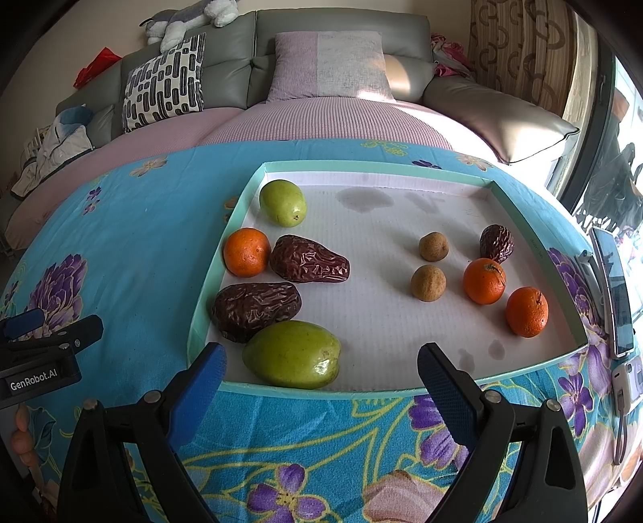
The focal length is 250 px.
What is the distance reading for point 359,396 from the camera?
11.1cm

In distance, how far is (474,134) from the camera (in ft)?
1.510

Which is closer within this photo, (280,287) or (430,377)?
(430,377)

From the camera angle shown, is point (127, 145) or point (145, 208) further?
point (127, 145)

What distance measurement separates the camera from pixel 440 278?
155 millimetres

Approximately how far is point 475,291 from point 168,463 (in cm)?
19.4

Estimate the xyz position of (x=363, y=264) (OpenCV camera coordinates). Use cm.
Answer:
(3.4, -1.0, 19.2)

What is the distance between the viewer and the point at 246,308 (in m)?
0.136

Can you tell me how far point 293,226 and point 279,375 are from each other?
0.144 meters

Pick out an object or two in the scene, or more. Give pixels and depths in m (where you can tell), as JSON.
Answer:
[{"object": "green fruit", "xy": [292, 354], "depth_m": 0.113}, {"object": "tray", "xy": [322, 389]}]

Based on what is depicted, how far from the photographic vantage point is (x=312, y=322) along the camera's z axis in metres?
0.161

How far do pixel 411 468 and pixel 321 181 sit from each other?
27.6 cm

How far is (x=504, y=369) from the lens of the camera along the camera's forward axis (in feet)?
0.432

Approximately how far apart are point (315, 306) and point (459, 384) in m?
0.112

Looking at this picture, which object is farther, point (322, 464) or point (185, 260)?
point (185, 260)

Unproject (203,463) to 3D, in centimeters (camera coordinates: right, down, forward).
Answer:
(-6.7, 10.7, 9.9)

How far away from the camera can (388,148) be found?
0.354 metres

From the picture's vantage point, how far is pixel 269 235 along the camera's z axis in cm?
21.4
